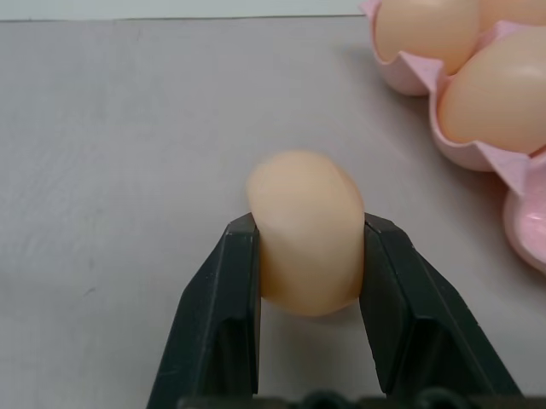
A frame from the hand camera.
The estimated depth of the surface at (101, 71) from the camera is 153 millimeters.
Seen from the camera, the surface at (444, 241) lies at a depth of 120 millimeters.
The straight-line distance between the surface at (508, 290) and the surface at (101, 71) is 188 millimeters.
